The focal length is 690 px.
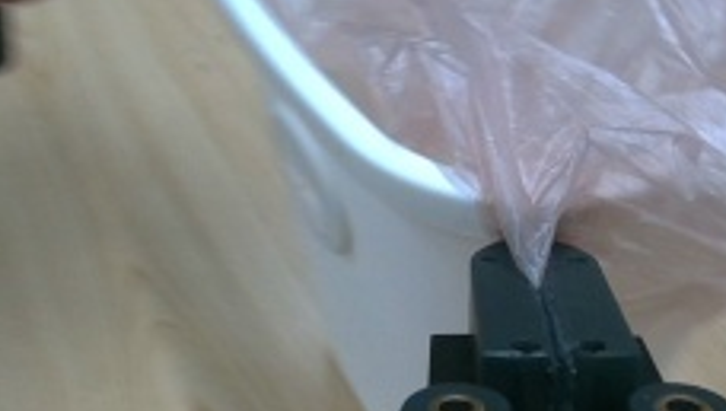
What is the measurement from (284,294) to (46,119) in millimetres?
162

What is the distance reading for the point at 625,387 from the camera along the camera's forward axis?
0.249 ft

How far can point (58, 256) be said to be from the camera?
0.996 ft

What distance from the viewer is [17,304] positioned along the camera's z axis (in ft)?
0.947

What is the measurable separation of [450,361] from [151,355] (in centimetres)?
20.4

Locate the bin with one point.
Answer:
(335, 170)

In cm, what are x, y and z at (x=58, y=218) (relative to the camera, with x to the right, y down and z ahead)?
(-12.8, 0.6, 31.8)

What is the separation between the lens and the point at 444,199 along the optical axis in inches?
4.90

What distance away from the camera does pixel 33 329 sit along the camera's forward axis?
28.0cm

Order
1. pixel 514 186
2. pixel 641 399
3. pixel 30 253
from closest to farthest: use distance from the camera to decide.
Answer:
1. pixel 641 399
2. pixel 514 186
3. pixel 30 253

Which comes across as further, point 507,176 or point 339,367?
point 339,367

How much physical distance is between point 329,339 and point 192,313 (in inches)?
2.20

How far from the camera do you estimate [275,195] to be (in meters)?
0.321

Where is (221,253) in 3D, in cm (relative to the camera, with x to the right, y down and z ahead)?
(-5.8, 2.0, 30.0)

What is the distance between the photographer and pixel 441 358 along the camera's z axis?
90 millimetres

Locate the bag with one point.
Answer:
[622, 62]

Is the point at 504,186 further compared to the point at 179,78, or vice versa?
the point at 179,78

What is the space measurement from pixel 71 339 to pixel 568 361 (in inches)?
9.48

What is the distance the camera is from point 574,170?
0.117 meters
